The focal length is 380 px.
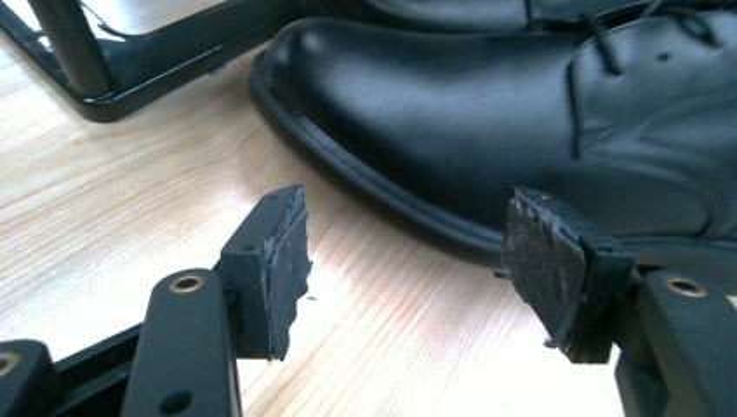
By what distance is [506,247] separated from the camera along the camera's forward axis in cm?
11.0

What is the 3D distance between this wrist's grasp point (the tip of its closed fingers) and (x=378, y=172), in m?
0.047

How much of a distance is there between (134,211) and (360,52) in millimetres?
122

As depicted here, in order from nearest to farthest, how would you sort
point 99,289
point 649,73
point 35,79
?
point 649,73
point 99,289
point 35,79

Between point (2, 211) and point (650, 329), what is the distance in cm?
21.9

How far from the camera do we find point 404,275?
19.5 centimetres

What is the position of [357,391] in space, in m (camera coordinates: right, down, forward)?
(-0.005, 0.080, 0.165)

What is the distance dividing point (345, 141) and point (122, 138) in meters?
0.113

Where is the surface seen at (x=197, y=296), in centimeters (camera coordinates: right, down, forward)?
(-3.0, 1.5, 6.6)

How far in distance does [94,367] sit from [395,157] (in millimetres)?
114

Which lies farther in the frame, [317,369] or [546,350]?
[546,350]

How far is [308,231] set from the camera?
0.190 meters

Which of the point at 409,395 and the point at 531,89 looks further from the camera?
the point at 409,395

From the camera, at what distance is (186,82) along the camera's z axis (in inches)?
8.02

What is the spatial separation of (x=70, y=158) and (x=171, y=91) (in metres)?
0.058

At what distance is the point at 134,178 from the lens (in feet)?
0.576

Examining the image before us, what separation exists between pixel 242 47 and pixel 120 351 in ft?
0.657

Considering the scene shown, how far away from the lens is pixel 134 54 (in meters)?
0.189

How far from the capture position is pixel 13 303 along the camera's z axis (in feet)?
0.468

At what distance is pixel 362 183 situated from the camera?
0.154m

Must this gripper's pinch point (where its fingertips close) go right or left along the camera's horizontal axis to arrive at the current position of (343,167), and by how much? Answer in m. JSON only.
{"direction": "left", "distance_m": 0.020}

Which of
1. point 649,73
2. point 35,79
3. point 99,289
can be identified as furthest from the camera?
point 35,79

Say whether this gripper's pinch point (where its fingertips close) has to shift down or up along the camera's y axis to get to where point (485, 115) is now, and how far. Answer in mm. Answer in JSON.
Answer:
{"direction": "up", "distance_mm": 37}

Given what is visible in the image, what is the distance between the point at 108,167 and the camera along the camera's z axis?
0.571ft

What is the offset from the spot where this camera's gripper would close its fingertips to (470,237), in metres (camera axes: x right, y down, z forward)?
(0.030, 0.009, 0.039)

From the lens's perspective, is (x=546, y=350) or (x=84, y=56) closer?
(x=84, y=56)

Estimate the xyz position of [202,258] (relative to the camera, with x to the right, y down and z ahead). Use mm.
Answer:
(-75, 22, 169)
